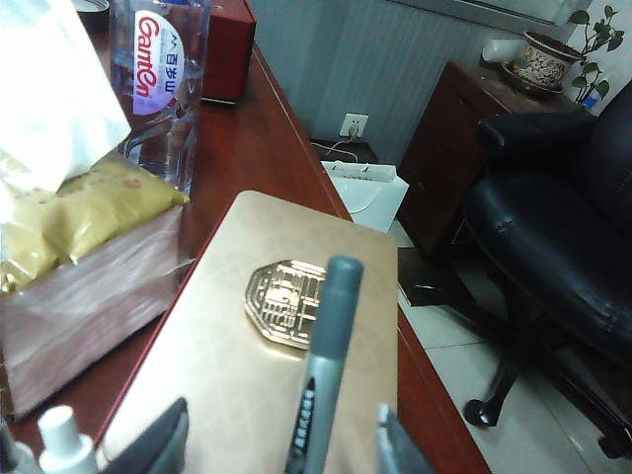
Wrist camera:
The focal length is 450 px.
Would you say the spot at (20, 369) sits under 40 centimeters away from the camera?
Yes.
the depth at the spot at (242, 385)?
15.5 centimeters.
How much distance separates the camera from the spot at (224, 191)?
39.2 centimeters.
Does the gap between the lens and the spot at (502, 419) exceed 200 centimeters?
No.
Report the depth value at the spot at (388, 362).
18.2 centimeters.
